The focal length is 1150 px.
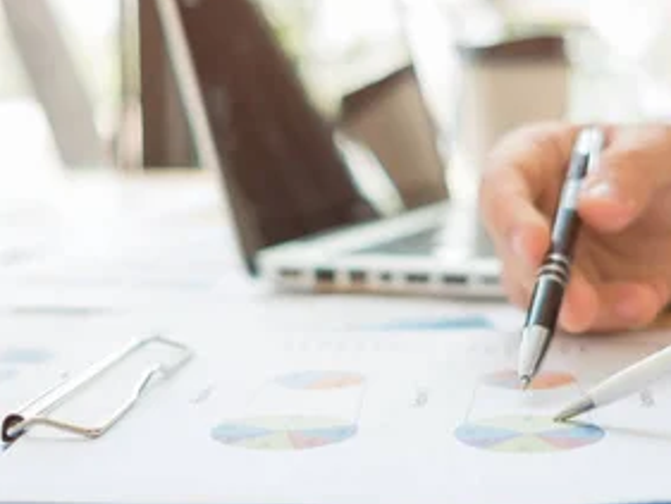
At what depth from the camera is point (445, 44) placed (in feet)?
4.72

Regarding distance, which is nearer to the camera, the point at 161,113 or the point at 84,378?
the point at 84,378

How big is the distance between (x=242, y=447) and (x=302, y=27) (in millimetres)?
514

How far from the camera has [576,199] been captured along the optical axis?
1.81ft

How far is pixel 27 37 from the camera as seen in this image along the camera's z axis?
159 centimetres

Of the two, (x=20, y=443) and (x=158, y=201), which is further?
(x=158, y=201)

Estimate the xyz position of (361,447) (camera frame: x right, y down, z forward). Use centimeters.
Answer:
(1, 6, 38)

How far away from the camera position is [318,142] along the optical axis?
81 centimetres

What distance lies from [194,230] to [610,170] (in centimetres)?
43

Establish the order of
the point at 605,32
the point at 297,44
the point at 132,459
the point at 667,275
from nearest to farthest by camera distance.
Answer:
the point at 132,459 < the point at 667,275 < the point at 297,44 < the point at 605,32

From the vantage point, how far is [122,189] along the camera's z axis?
120 centimetres

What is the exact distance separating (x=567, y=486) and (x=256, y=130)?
437 mm

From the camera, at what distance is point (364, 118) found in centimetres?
90

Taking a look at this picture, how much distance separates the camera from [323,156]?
81 cm

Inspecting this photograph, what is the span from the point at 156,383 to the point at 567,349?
0.18 m

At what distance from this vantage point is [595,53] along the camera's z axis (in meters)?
1.37

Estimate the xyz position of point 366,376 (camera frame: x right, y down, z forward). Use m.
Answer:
(0.01, 0.05, 0.47)

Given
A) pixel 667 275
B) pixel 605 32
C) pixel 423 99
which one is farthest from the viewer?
pixel 605 32

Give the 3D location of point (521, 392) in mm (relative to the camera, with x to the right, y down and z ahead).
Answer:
(71, 53, 439)

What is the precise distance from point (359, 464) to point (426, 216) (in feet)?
1.90

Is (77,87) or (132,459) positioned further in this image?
(77,87)

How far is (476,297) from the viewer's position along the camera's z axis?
644mm

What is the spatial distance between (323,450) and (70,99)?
1.33 m
